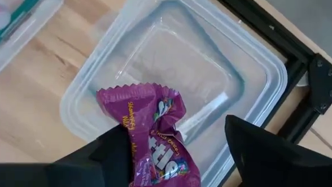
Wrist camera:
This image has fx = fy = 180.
camera range gap the empty container at (179,75) over the pink packet at (154,140) = 14 centimeters.
which nearer pixel (49,171) or pixel (61,13) = Pixel (49,171).
pixel (65,131) depth value = 24 centimeters.
the pink packet at (154,140)–the empty container at (179,75) distance = 15 centimeters.
pixel (233,3) z distance from camera = 23 centimeters.
measured depth of pixel (74,58) = 23 centimeters.
